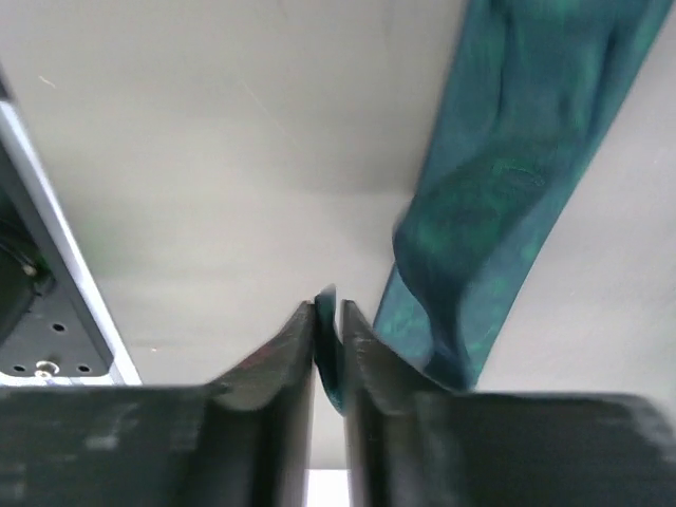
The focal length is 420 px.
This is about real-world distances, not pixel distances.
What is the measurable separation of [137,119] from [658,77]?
0.20 meters

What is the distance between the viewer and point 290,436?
0.07 m

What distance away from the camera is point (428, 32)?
5.74 inches

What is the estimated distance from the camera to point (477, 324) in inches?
9.38

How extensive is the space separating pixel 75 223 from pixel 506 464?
0.727ft

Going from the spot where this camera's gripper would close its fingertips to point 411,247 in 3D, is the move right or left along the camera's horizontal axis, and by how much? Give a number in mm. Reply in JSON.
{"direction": "right", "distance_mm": 39}

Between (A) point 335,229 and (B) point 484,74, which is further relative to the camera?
(A) point 335,229

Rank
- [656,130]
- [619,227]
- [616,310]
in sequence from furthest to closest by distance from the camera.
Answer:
[616,310], [619,227], [656,130]

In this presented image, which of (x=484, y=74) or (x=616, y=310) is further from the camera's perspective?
(x=616, y=310)

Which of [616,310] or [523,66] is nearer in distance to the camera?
[523,66]

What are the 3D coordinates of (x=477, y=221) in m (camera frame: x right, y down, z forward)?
(0.063, -0.016, 0.187)

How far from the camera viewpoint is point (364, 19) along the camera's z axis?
14.3cm

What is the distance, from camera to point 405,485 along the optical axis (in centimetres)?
4.7

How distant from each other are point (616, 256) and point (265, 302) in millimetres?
189

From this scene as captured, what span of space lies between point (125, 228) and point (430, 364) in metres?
0.19

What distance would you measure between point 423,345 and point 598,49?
17.0 centimetres

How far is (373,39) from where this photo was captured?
0.483 ft

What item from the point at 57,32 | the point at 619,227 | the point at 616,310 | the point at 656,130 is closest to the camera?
the point at 57,32

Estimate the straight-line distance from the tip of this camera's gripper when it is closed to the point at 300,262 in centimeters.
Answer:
7.1

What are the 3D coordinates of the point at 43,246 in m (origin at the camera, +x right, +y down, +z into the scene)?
(-0.146, -0.005, 0.203)

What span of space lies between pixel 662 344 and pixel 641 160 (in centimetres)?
15.0

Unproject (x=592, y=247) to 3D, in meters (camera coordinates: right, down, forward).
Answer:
(0.130, -0.005, 0.210)

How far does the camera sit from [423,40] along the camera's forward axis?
148 millimetres

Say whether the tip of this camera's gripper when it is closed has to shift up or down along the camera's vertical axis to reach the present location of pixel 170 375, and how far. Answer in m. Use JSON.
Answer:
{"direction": "down", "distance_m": 0.061}

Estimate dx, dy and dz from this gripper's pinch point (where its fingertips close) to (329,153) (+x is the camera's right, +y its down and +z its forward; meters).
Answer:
(0.000, -0.064, 0.027)

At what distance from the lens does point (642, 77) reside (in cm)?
15.6

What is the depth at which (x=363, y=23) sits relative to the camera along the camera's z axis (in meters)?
0.14
